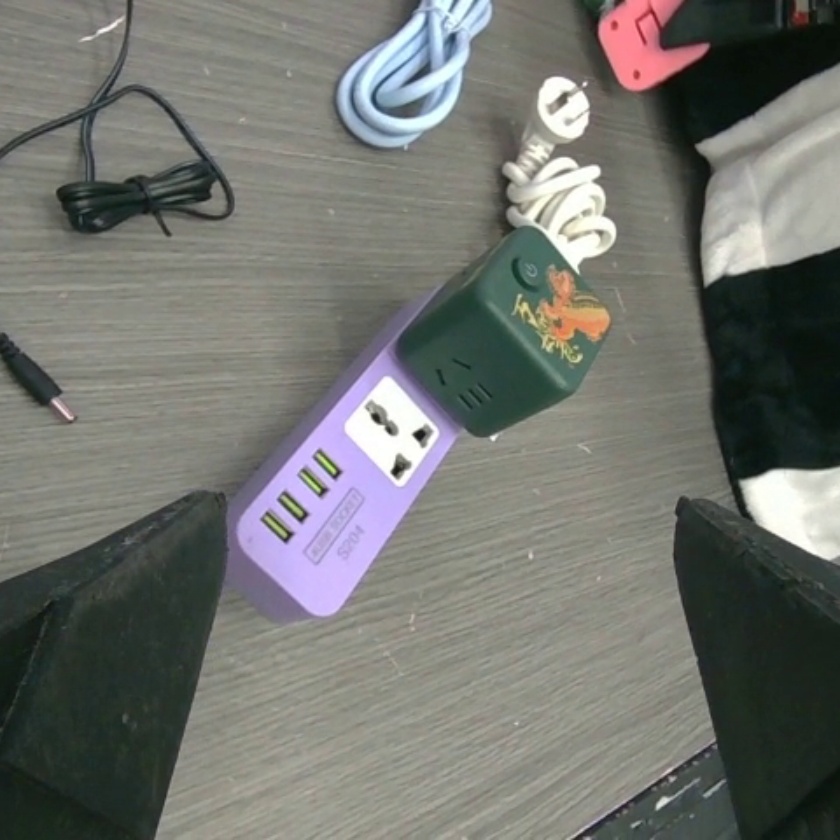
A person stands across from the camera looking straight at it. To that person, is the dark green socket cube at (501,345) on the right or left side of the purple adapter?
left
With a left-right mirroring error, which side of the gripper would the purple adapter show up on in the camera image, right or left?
right
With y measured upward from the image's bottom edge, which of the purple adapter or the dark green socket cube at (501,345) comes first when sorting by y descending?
the dark green socket cube
